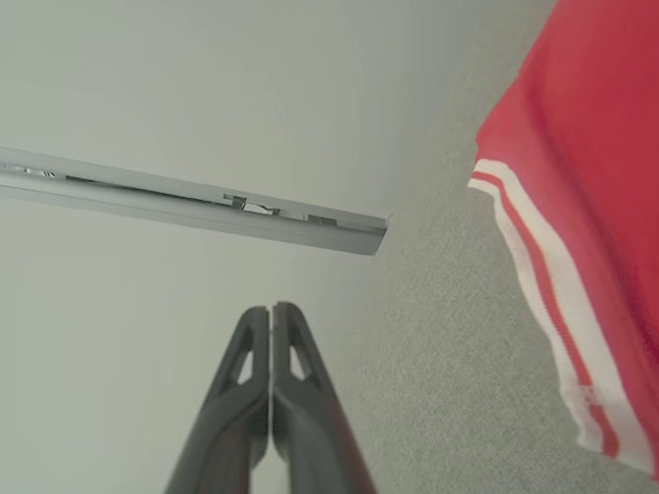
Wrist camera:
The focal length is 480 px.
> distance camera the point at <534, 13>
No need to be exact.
approximately 0.29 metres
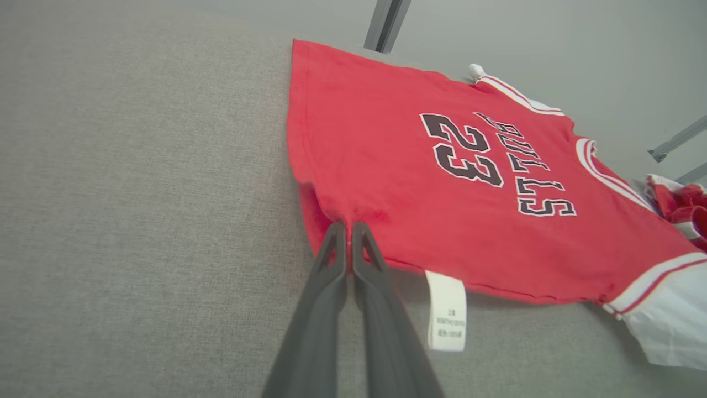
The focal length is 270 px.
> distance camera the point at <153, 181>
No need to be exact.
approximately 0.18 metres
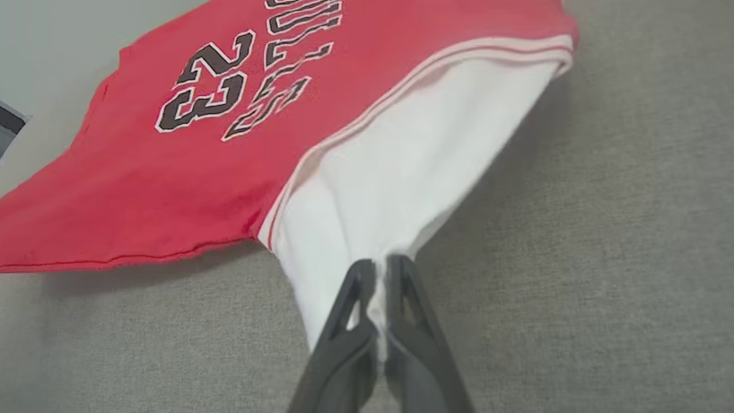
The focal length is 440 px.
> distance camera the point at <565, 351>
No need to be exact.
approximately 0.15 metres
